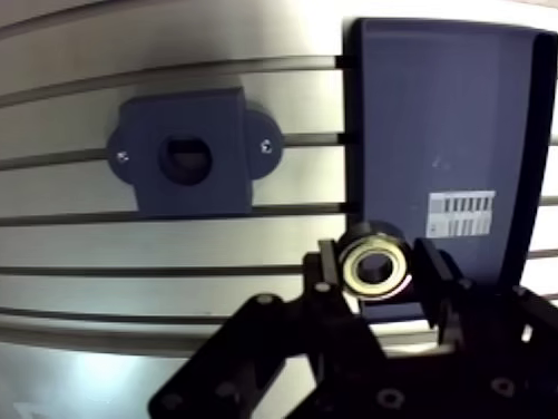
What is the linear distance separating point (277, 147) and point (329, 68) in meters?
0.06

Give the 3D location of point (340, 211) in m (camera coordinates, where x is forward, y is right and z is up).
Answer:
(0.298, 0.043, -0.001)

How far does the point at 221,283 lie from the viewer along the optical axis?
0.33 metres

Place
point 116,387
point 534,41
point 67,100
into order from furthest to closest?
point 116,387 → point 67,100 → point 534,41

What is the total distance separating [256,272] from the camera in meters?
0.32

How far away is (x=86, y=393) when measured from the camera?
386 millimetres

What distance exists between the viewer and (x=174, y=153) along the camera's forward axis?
268mm

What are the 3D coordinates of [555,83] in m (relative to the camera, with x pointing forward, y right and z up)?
(0.215, 0.169, 0.079)

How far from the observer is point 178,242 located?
12.26 inches

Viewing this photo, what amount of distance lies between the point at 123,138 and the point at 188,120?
0.05 meters

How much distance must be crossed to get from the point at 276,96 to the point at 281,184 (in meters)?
0.06

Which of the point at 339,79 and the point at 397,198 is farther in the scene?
the point at 397,198

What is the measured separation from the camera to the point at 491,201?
0.28 meters

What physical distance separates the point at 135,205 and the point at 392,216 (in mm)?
183

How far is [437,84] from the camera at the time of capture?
0.24 m

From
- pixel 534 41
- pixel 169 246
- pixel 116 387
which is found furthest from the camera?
pixel 116 387

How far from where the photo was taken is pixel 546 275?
0.32 m

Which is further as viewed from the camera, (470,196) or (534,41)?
(470,196)

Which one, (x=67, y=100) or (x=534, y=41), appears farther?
(x=67, y=100)

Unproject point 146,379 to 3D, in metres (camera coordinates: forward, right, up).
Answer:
(0.367, -0.126, -0.159)

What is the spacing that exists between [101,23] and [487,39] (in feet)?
0.80

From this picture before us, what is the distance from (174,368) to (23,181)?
205mm

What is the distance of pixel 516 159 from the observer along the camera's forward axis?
10.40 inches
